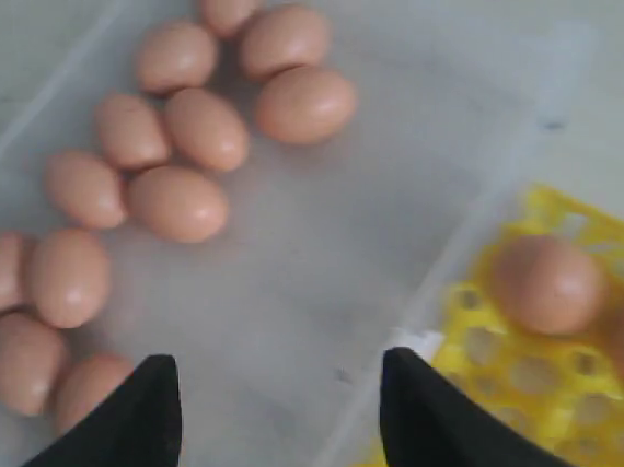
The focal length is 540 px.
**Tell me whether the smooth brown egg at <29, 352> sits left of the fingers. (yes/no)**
yes

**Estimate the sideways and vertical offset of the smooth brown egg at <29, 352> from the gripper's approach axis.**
12.2 centimetres left, 7.5 centimetres down

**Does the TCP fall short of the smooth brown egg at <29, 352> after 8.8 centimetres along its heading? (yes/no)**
yes

